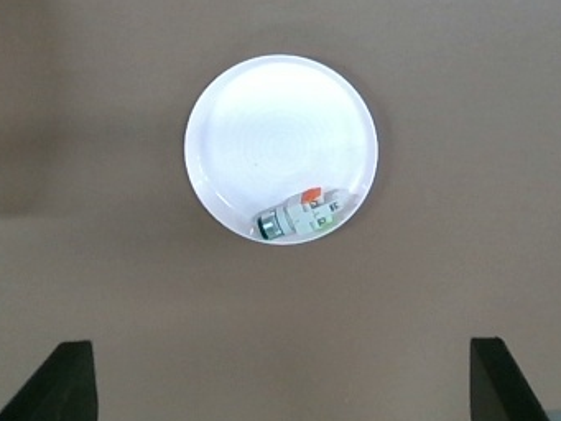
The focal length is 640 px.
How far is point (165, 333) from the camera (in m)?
0.659
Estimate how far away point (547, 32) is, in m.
0.600
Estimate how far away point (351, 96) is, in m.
0.601
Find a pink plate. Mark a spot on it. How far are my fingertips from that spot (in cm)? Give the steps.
Where the fingertips would meet: at (282, 349), depth ≈ 16.4 cm
Pink plate: at (282, 132), depth ≈ 61.6 cm
Ahead = object depth - fingertip depth = 61.6 - 16.4 = 45.2 cm
Right of the fingertips ≈ -3.0 cm
Down from the fingertips ≈ -4.6 cm
Distance = sqrt(ahead^2 + right^2 + down^2) = sqrt(45.2^2 + (-3.0)^2 + (-4.6)^2) = 45.5 cm
